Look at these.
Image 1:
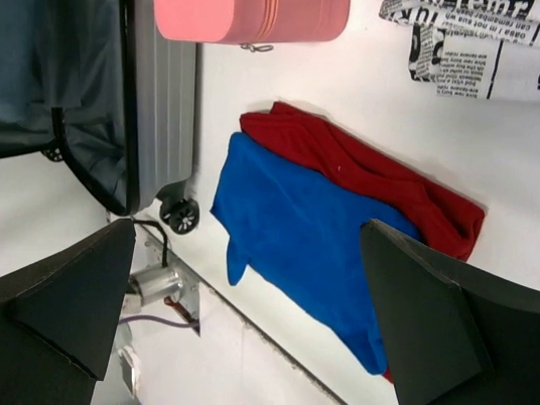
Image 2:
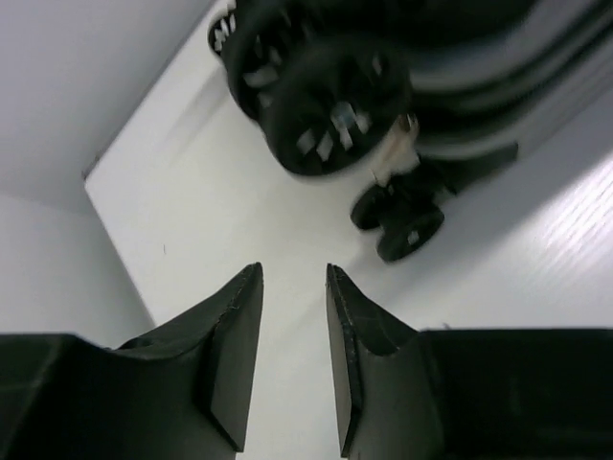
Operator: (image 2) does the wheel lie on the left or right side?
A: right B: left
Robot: A
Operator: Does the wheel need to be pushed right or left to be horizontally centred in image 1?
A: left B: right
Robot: B
